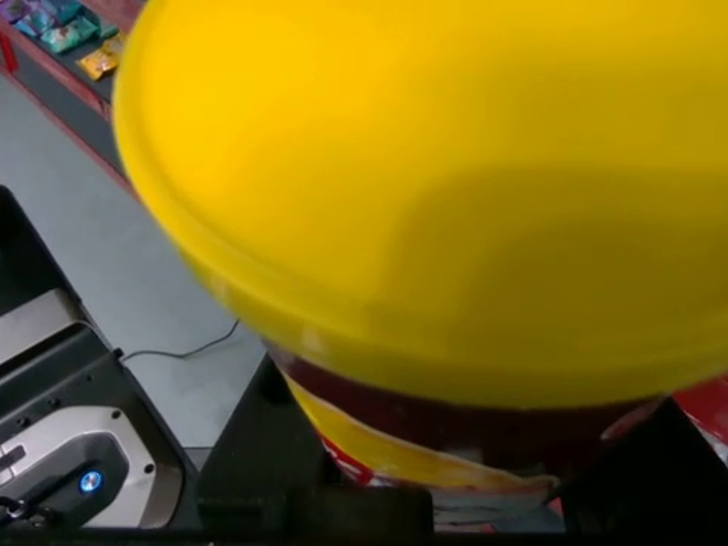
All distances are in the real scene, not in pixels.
Q1. What's the length of the vector from the point at x=105, y=82 to the point at x=65, y=255?
A1. 0.64 m

Q2. The point at x=122, y=489 and the point at x=149, y=320: which one is nearer to the camera?
A2. The point at x=122, y=489

Q3. Which has the larger depth value, the point at x=199, y=351 or the point at x=65, y=255?
A3. The point at x=65, y=255

Q4. Estimate, in the real 3D scene, the distance from the point at x=122, y=489 to the point at x=106, y=310.
A4. 1.19 m

Q5. How far from the camera would you say the point at x=105, y=82 is?
A5. 1.17 m

Q6. What's farther from the viewpoint: the point at x=34, y=202 or the point at x=106, y=310?
A6. The point at x=34, y=202

